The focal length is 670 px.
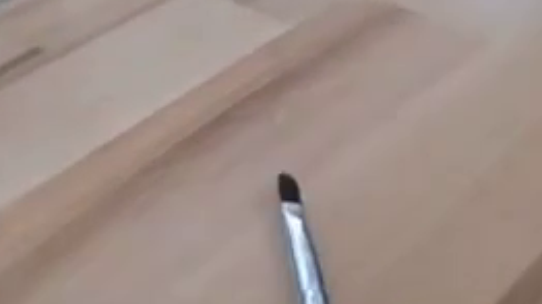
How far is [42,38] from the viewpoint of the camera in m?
0.185

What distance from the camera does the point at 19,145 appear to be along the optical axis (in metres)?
0.153

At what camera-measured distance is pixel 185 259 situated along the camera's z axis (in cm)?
11.0

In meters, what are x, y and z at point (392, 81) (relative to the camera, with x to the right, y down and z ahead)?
(0.026, -0.014, 0.145)

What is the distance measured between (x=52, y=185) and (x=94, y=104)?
34 millimetres

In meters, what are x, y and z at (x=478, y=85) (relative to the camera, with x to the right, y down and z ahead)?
(0.043, -0.013, 0.140)

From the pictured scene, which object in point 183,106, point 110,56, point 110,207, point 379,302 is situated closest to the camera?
point 379,302

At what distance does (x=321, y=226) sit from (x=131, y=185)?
38mm

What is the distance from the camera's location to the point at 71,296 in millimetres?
107

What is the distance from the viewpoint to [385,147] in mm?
129

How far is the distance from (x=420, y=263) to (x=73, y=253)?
0.058 m

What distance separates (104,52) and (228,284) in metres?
0.087

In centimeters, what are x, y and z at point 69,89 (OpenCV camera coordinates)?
(-4.9, -1.5, 16.4)

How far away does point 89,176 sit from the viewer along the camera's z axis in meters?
0.129

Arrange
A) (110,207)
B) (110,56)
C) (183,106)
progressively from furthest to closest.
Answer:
(110,56) > (183,106) > (110,207)

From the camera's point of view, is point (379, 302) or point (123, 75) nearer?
point (379, 302)

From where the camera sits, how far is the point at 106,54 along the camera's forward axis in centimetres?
17.0

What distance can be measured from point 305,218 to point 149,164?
34mm

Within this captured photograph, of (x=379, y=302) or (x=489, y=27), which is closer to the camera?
(x=379, y=302)

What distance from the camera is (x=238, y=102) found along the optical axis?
5.70 inches

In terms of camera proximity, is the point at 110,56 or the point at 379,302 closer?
the point at 379,302

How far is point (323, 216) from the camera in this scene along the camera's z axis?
0.116m
